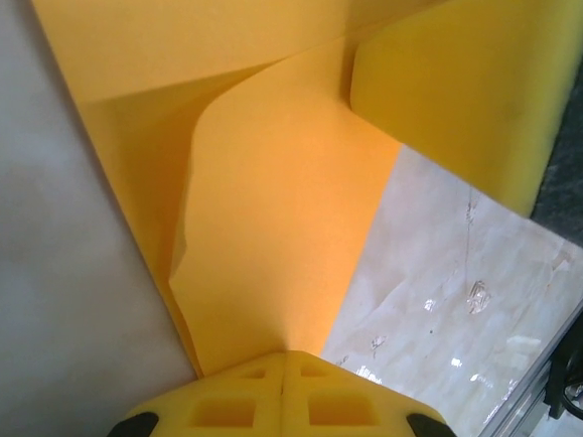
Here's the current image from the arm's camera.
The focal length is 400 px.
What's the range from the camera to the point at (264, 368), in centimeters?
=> around 8.0 centimeters
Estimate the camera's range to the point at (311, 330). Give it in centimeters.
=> around 9.6 centimeters
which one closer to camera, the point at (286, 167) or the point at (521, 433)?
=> the point at (286, 167)
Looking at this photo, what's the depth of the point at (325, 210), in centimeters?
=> around 8.8 centimeters
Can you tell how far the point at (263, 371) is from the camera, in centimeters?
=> around 7.9 centimeters
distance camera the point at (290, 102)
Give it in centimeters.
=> around 7.5 centimeters
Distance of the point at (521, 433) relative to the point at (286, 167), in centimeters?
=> around 29.7 centimeters
